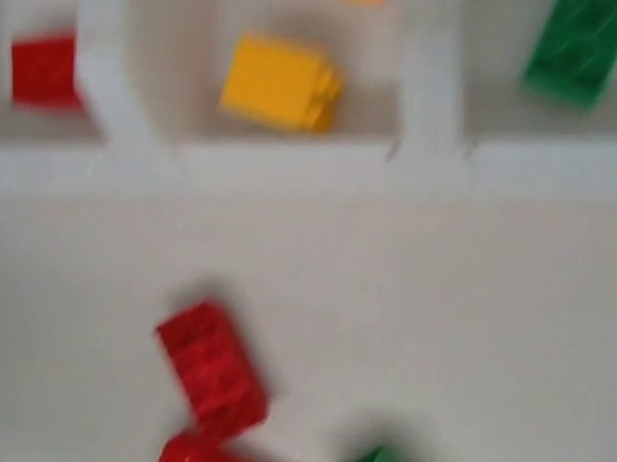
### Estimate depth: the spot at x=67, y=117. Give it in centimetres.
Somewhere near 33.7 centimetres.

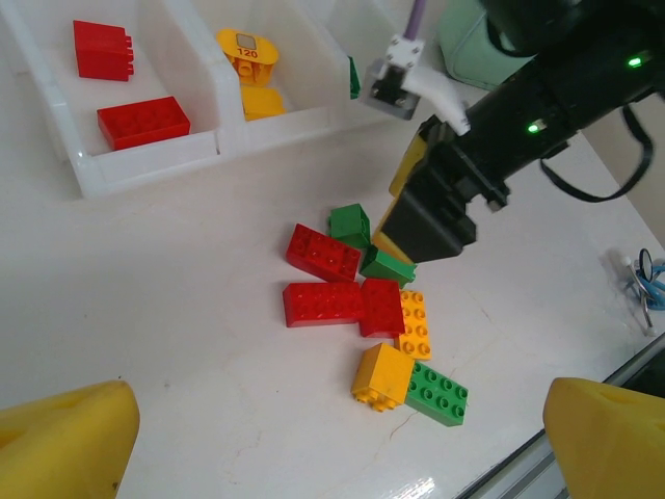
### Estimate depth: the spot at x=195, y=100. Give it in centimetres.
Somewhere near 33.3 centimetres.

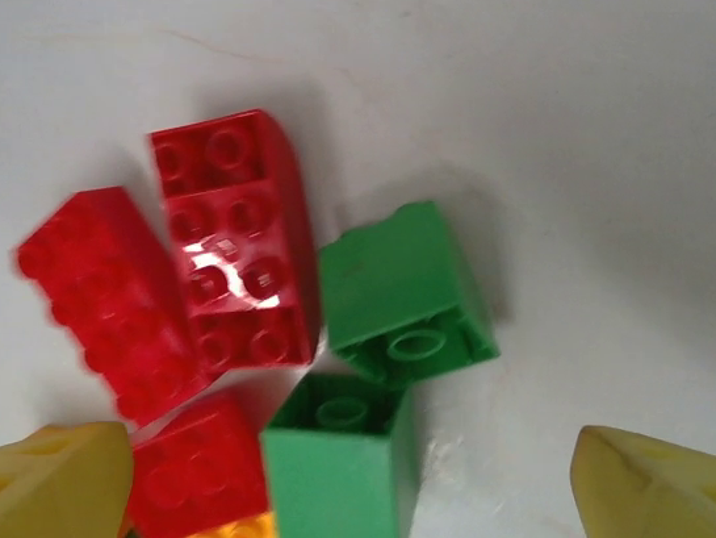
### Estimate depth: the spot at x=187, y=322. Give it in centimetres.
Somewhere near 14.3 centimetres.

